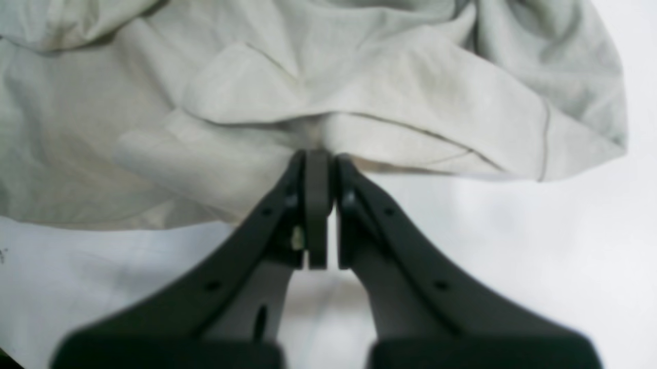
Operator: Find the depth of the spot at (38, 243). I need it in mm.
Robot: Depth: 248 mm.
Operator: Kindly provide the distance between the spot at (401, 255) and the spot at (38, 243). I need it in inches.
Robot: Approximately 13.2 in.
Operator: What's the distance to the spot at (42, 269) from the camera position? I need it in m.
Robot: I'd estimate 0.246 m.
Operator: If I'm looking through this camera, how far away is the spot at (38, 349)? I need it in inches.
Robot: Estimated at 9.5 in.
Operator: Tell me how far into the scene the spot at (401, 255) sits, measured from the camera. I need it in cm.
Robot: The spot at (401, 255) sits about 6.6 cm away.
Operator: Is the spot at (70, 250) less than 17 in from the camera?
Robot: yes
